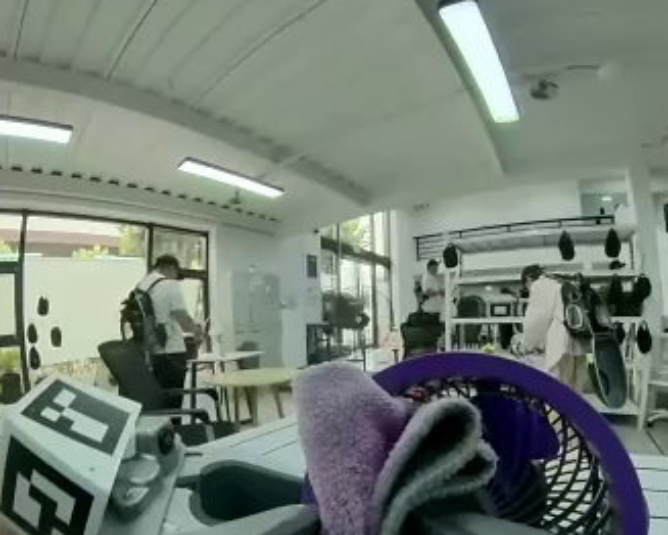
Q1. Tell which is farther away: the cloth at (364, 505) or pixel (350, 111).
A1. Pixel (350, 111).

Q2. For the log: distance between pixel (348, 448) and pixel (193, 166)?
A2. 10.4 feet.

Q3. Which of pixel (348, 448) and pixel (258, 440) is the camera farther from?
A3. Pixel (258, 440).

Q4. Would pixel (237, 293) be more than 7 feet from the camera in this shot?
A4. Yes.

